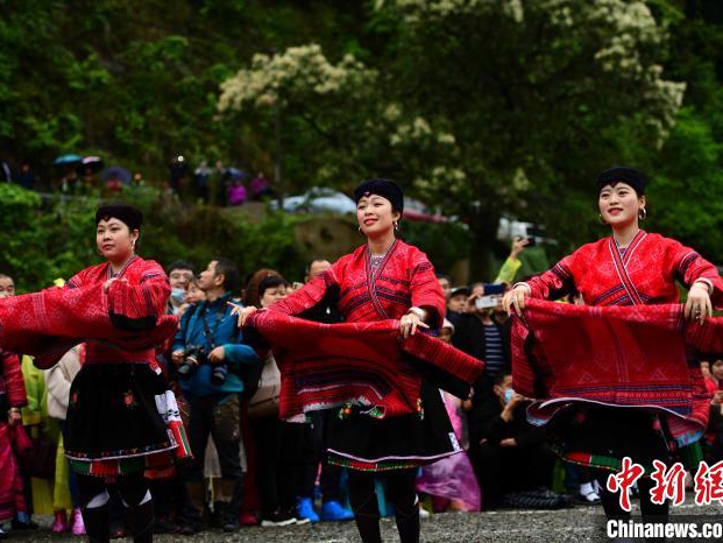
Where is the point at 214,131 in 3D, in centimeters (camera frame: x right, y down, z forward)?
(-343, -328, 2900)

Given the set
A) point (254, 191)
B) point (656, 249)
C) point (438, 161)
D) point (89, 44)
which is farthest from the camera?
point (89, 44)

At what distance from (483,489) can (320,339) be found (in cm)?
438

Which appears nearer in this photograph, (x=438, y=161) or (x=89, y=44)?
(x=438, y=161)

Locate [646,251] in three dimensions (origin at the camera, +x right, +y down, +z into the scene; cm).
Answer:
(136, -10, 594)

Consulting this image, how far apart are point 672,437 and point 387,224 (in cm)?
175

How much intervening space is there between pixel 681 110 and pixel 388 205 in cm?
2327

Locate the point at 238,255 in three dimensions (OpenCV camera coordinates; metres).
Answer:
(-2.03, -0.26, 20.35)

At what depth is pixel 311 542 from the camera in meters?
7.66

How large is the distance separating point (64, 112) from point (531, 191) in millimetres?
10928

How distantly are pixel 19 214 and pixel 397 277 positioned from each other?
13197 mm

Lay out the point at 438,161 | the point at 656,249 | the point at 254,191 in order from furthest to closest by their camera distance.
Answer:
the point at 254,191 → the point at 438,161 → the point at 656,249

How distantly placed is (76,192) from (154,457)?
13.7 meters

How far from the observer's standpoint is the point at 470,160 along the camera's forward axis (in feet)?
66.1

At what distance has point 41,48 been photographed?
2761 centimetres

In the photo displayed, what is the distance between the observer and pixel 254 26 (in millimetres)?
33377

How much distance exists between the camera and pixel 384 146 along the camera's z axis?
20302mm

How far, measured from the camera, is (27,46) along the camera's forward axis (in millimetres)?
26923

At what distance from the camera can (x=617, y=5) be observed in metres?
20.0

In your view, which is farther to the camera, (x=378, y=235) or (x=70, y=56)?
(x=70, y=56)

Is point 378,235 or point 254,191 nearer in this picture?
point 378,235

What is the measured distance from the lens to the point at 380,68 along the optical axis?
2246 cm

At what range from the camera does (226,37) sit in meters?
32.5
